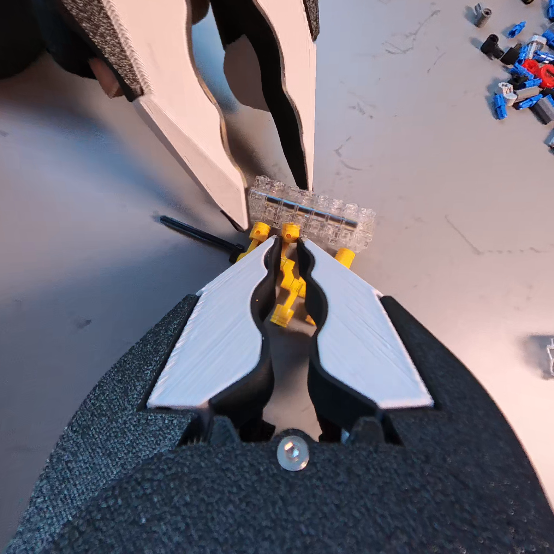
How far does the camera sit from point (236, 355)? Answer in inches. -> 3in.
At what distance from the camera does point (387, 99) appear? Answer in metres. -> 0.18m.
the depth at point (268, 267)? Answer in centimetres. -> 11cm.
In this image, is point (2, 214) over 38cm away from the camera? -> No.
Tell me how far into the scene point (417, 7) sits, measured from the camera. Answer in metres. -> 0.19m.
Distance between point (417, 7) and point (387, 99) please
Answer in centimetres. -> 8cm.
